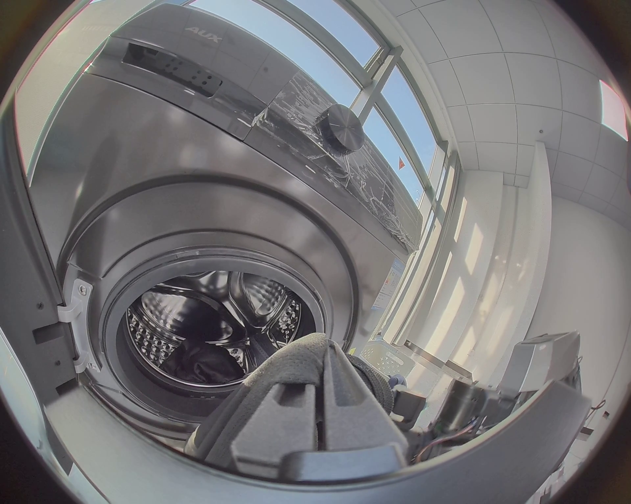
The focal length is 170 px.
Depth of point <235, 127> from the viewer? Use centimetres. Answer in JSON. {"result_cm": 12.0}
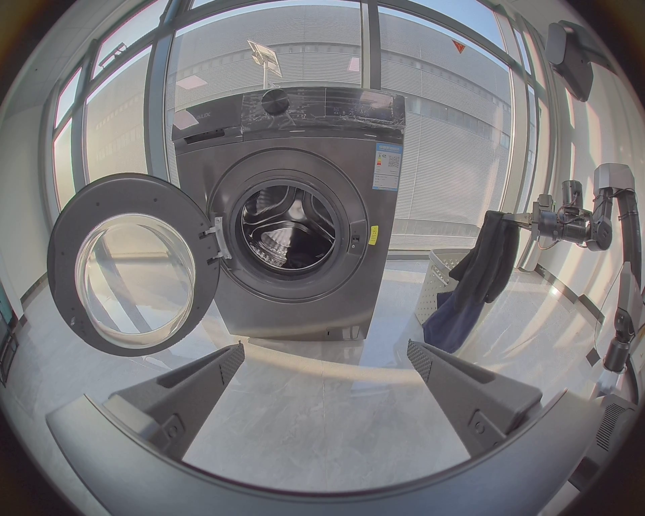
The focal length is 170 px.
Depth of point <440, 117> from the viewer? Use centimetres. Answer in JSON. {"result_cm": 87.9}
